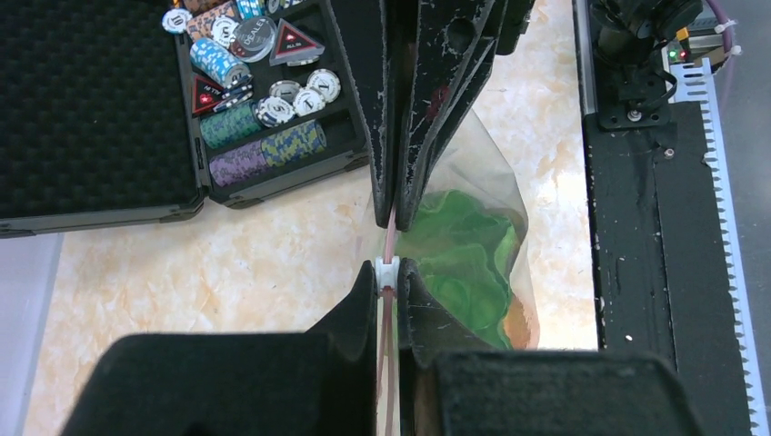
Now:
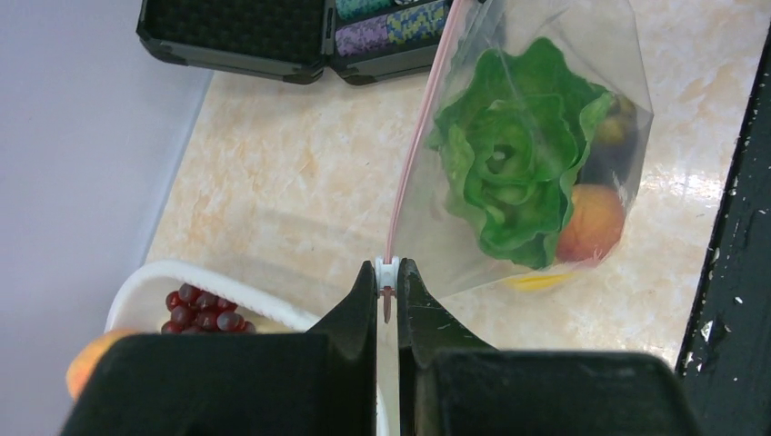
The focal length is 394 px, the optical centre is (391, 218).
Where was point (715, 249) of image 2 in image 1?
[600, 298]
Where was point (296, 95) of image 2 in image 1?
[178, 227]
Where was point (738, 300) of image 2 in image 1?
[628, 338]
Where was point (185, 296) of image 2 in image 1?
out of view
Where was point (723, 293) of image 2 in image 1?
[616, 334]
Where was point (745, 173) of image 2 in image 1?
[601, 229]
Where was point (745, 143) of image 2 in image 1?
[594, 206]
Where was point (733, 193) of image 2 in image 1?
[597, 247]
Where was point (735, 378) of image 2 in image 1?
hidden
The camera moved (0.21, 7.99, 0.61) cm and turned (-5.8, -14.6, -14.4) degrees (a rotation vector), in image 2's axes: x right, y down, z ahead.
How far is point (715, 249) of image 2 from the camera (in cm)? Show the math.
In image 1: (600, 298)
Lens distortion: small
Without the rotation = (600, 298) rotated by (5.8, 14.6, 14.4) degrees = (715, 339)
Disparity in y = 339 - 249 = 90 px
Pixels from centre = 339 - 218 = 121 px
Depth = (focal length * move down - pixels from centre * move ahead) / disparity = (394 * 7.99 - 121 * 0.61) / 90 = (3148.06 - 73.81) / 90 = 3074.25 / 90 = 34.2 cm
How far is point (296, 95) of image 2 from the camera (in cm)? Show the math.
In image 1: (178, 227)
Lens distortion: small
Without the rotation = (178, 227) rotated by (5.8, 14.6, 14.4) degrees = (301, 151)
Disparity in y = 151 - 95 = 56 px
Pixels from centre = 151 - 218 = -67 px
Depth = (focal length * move down - pixels from centre * move ahead) / disparity = (394 * 7.99 - (-67) * 0.61) / 56 = (3148.06 - (-40.87)) / 56 = 3188.93 / 56 = 56.9 cm
